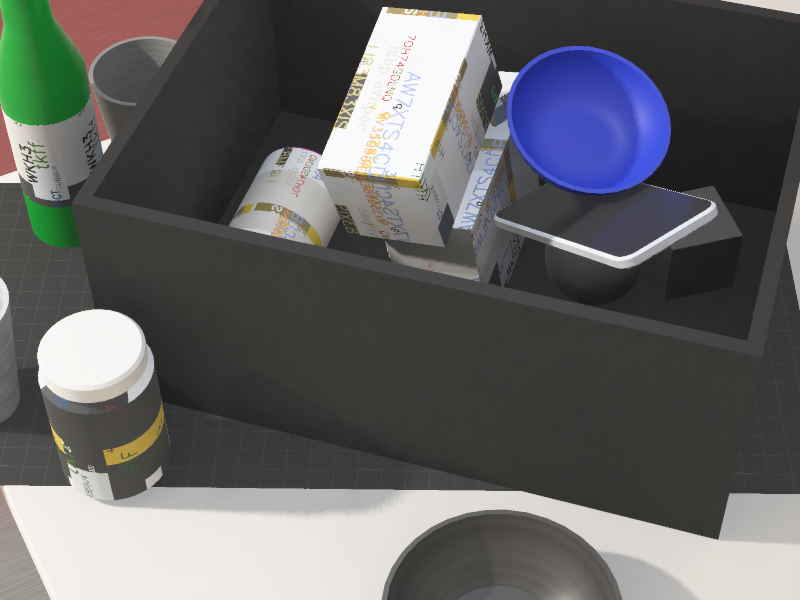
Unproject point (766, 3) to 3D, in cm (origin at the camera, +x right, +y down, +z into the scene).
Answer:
(30.4, -24.6, 132.5)

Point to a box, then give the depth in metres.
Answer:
[412,126], 0.961 metres

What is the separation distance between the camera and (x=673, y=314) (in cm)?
108.7

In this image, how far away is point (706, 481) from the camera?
93.0cm

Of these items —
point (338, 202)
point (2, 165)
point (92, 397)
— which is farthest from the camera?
point (2, 165)

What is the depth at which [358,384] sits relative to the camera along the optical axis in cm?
96.5

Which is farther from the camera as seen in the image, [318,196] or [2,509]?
[2,509]

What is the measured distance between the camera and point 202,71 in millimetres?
1056

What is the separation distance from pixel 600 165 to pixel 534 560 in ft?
0.852

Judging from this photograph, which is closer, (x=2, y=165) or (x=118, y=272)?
(x=118, y=272)

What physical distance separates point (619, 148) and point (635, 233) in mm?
110

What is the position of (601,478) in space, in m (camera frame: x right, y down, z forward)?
(0.121, 0.107, 0.958)

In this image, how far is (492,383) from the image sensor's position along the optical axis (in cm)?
92.6

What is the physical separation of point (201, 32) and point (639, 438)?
38.7 cm

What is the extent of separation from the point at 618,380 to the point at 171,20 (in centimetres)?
174.3

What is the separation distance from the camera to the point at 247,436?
1.024 metres

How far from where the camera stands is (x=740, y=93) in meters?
1.087

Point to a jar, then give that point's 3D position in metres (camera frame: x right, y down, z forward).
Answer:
[104, 404], at (-0.171, 0.060, 0.922)

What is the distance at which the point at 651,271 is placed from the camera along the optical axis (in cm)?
110.8
